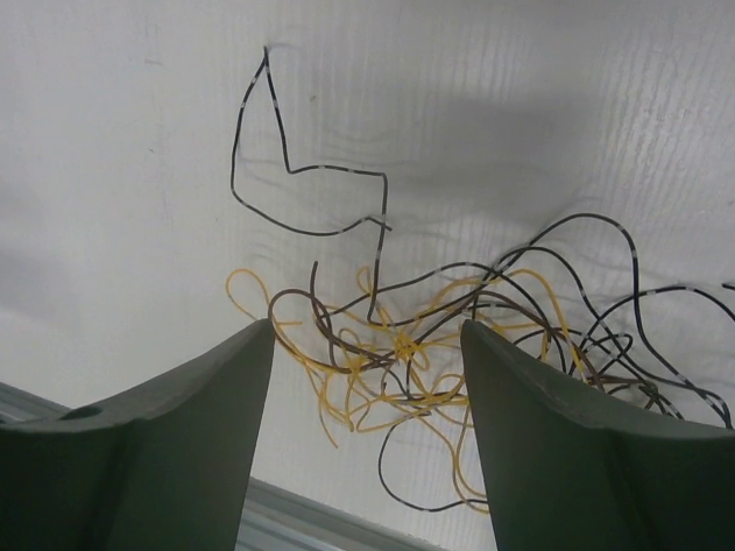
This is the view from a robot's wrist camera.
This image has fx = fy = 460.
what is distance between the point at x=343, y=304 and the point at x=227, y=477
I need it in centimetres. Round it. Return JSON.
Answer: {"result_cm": 14}
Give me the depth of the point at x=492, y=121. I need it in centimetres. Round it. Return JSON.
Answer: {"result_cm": 18}
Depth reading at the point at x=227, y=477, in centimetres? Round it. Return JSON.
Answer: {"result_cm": 10}
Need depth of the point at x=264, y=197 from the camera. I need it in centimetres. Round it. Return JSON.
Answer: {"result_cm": 23}
